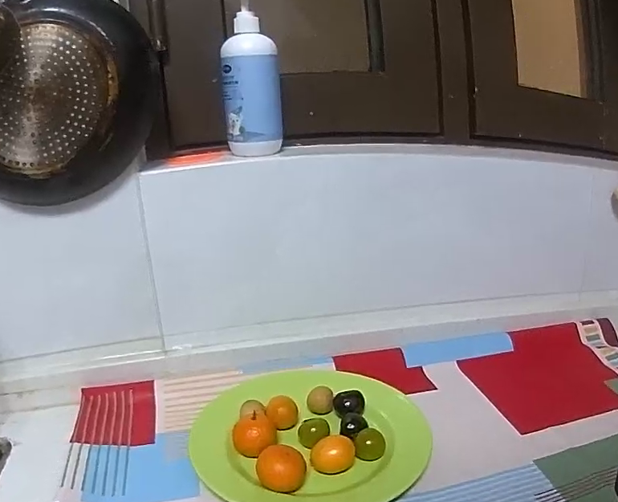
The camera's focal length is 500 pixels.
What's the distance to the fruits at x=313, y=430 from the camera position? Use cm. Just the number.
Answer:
41.1
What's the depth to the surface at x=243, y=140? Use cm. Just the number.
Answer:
50.8
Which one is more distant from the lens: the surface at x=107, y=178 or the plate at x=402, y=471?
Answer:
surface at x=107, y=178
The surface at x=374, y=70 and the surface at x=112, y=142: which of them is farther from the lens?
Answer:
surface at x=374, y=70
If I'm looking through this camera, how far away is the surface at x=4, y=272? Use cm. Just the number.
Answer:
46.5
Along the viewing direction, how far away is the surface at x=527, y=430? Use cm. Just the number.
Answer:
43.6
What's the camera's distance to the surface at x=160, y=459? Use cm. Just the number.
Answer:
40.8
